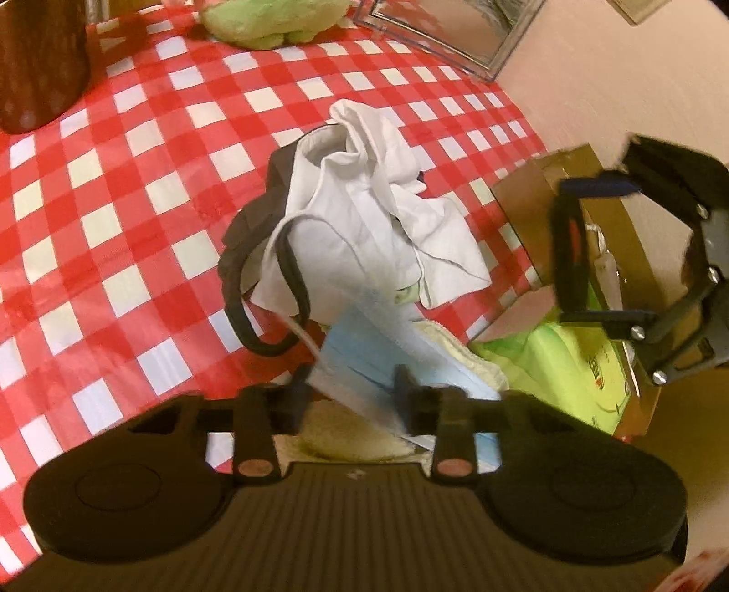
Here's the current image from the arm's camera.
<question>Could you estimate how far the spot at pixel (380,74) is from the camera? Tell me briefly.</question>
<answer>32.4 cm.</answer>
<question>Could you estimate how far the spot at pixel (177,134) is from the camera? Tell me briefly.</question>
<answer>21.9 cm.</answer>
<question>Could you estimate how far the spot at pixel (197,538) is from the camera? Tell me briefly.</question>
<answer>3.9 cm.</answer>
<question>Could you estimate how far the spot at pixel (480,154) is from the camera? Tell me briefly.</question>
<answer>34.6 cm.</answer>
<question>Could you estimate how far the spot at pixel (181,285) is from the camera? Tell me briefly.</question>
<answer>19.8 cm.</answer>
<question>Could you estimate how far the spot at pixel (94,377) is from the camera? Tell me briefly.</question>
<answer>15.8 cm.</answer>
